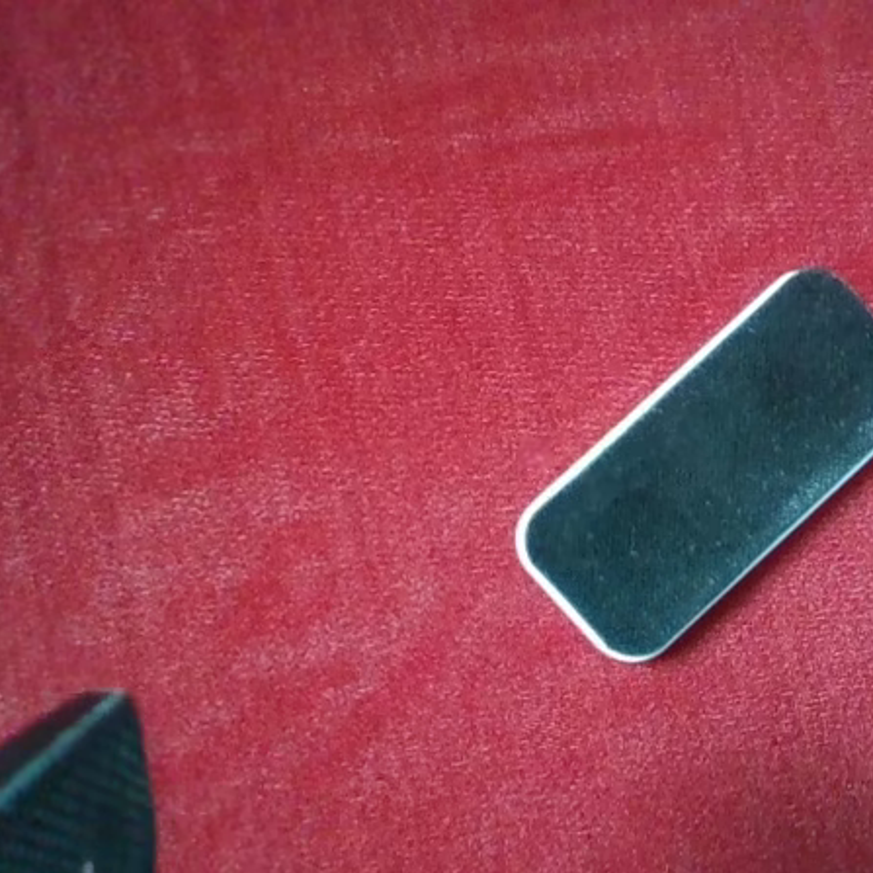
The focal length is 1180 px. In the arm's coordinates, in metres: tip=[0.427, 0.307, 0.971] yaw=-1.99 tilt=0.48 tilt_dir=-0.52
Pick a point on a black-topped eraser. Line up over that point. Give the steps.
Black-topped eraser: at (801, 389)
Where the gripper would land: (561, 627)
Offset right in the picture ≈ 0.069 m
Offset up in the picture ≈ 0.070 m
Picture right, in the arm's axes = (cos(yaw), sin(yaw)) = (cos(-1.99), sin(-1.99)) = (-0.407, -0.913)
Picture up, in the arm's axes = (-sin(yaw), cos(yaw)) = (0.913, -0.407)
Move = offset right × picture right + offset up × picture up = 0.069 × (-0.407, -0.913) + 0.070 × (0.913, -0.407) = (0.036, -0.091) m
Goal = tip + move = (0.427, 0.307) + (0.036, -0.091) = (0.463, 0.216) m
Distance to move = √(0.036² + (-0.091)²) = 0.098 m
Already lined up (within 0.02 m)? 0.098 ≥ 0.02, so no
